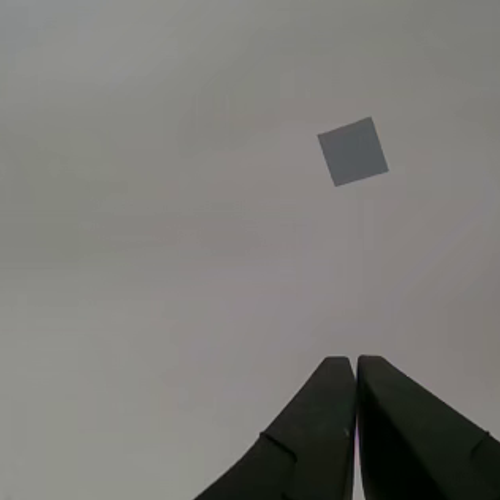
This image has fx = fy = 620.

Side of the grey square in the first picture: right.
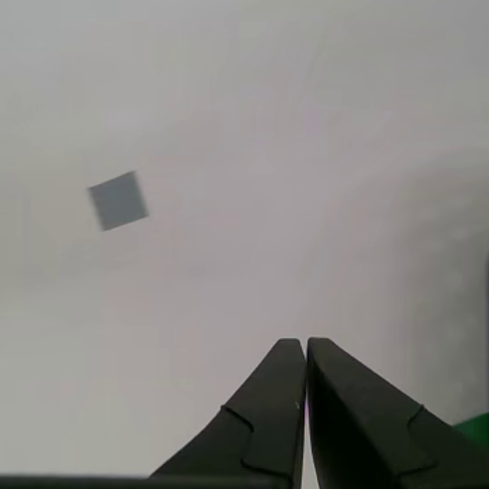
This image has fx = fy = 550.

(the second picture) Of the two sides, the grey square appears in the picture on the left.
